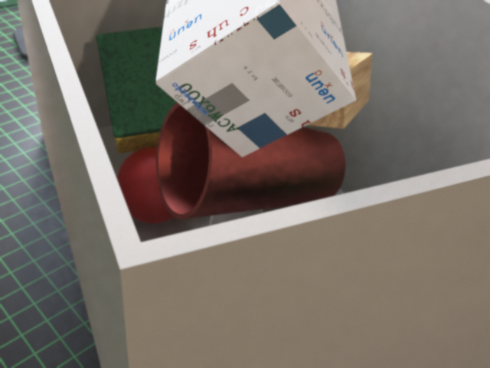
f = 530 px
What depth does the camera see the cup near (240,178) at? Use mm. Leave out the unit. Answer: 288
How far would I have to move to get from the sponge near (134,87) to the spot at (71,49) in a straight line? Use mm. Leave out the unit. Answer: 101
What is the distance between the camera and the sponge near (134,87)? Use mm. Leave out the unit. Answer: 425
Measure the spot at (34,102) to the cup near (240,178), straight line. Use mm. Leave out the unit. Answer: 377
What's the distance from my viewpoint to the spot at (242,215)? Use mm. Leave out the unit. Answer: 411
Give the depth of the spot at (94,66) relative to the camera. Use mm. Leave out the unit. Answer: 502
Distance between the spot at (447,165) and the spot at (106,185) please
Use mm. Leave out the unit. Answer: 282
